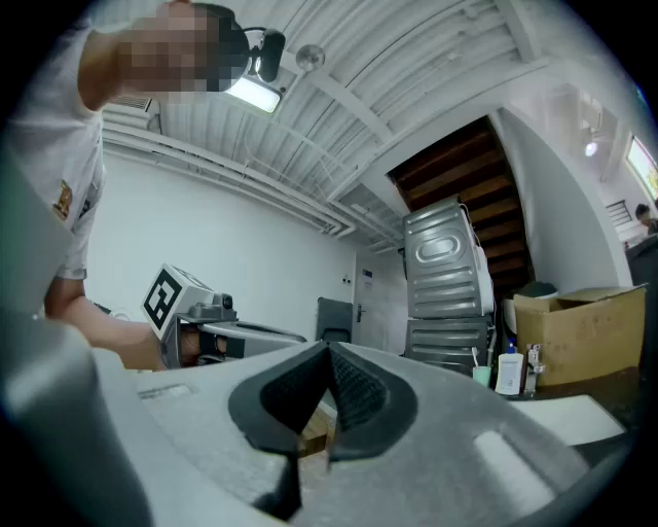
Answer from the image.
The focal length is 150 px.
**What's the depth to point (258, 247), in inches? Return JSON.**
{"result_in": 76.4}

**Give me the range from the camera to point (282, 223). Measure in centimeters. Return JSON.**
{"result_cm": 225.2}

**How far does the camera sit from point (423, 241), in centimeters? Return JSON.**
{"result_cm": 106.3}

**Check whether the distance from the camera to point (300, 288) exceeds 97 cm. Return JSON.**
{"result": true}

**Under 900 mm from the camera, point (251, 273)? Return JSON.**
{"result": false}

